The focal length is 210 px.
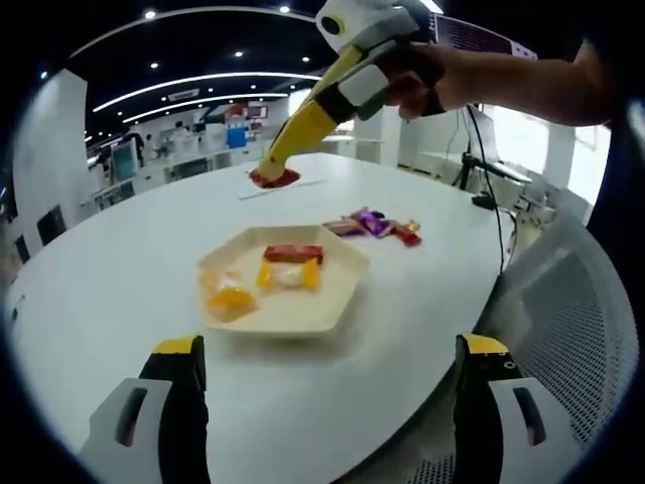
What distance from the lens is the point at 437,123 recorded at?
3.646 meters

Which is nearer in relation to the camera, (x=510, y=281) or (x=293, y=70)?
(x=510, y=281)

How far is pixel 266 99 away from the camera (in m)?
5.180

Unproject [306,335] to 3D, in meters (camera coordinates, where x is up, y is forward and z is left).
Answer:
(-0.081, 0.183, 0.020)

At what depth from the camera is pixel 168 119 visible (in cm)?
419.6

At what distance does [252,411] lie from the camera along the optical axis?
0.126 m

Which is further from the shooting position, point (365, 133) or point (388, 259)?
point (365, 133)

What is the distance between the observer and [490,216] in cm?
50.9

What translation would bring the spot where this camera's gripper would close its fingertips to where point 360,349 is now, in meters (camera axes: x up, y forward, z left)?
(-0.049, 0.063, -0.033)

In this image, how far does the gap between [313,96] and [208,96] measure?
23.050ft

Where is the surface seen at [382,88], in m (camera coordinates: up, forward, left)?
(0.108, 0.113, -0.037)

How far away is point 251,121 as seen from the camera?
14.508 ft

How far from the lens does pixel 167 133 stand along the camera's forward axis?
4.331 metres

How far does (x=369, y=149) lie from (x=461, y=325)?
4.093 m

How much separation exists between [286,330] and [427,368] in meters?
0.140

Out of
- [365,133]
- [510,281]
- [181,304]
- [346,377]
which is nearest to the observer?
[346,377]

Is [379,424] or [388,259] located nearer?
[379,424]

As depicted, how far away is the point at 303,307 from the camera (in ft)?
0.746

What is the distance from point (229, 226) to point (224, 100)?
6.845 meters

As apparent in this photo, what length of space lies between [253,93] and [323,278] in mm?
7114

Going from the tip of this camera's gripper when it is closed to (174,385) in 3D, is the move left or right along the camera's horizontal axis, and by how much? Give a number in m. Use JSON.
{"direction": "left", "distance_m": 0.055}

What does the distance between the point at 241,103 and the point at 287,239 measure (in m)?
6.894

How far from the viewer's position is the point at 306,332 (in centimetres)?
18.2

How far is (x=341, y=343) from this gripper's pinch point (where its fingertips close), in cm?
8.3

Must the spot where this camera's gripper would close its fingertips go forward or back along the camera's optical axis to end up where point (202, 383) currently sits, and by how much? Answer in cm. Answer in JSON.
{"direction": "back", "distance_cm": 5.8}

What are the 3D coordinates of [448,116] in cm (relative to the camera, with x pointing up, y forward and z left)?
(277.7, 338.3, -256.9)

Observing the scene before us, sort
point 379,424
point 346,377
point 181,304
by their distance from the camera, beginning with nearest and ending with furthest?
point 379,424 → point 346,377 → point 181,304
